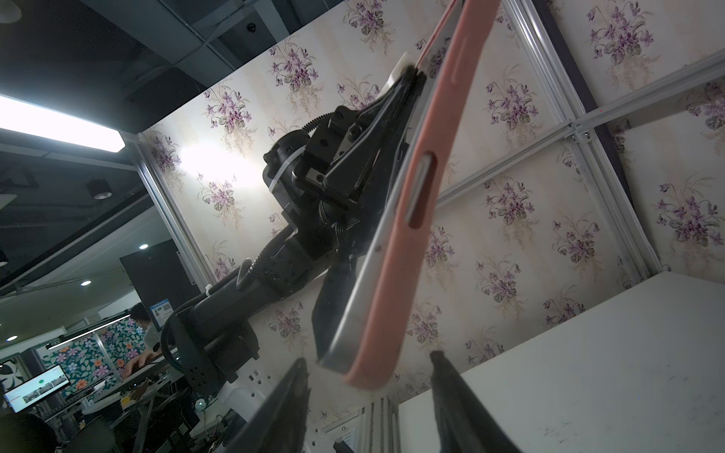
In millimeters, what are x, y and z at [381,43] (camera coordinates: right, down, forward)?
(43, -442, 664)

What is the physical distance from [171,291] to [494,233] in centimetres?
95.2

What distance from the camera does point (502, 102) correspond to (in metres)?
0.656

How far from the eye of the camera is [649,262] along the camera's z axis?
61.8 centimetres

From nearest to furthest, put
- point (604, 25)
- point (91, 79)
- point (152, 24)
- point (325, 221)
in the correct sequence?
point (325, 221) → point (604, 25) → point (152, 24) → point (91, 79)

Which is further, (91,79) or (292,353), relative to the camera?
(91,79)

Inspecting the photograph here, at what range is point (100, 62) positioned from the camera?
1975 mm

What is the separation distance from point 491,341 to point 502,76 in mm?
653

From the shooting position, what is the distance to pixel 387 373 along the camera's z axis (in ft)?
0.210

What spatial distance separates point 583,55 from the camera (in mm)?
604

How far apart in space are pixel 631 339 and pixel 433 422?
0.417 meters

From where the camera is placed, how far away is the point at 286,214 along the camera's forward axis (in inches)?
11.27

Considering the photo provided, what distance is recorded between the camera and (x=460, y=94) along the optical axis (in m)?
0.078

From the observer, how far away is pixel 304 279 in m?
0.294

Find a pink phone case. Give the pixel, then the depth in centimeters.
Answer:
[415,196], 7.1 centimeters

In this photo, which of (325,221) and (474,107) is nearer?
(325,221)

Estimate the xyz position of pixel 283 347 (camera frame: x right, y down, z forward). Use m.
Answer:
(-0.233, 0.328, 0.730)

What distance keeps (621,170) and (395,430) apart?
0.801 metres
